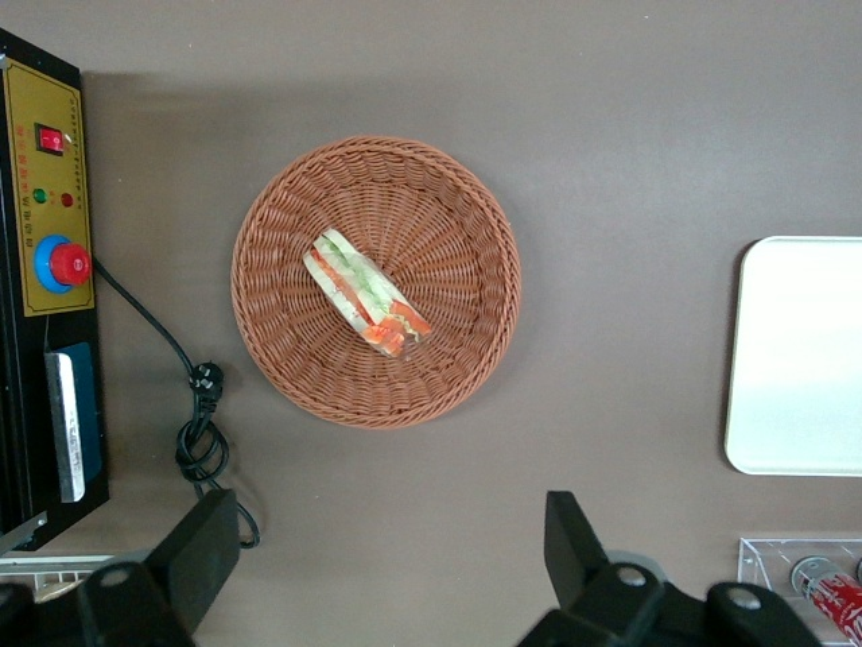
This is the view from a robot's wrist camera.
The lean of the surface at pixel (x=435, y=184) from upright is 29°.
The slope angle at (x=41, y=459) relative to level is 90°.
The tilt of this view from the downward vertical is 8°.
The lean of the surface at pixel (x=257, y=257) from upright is 28°.
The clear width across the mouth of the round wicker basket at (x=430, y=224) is 273 millimeters.
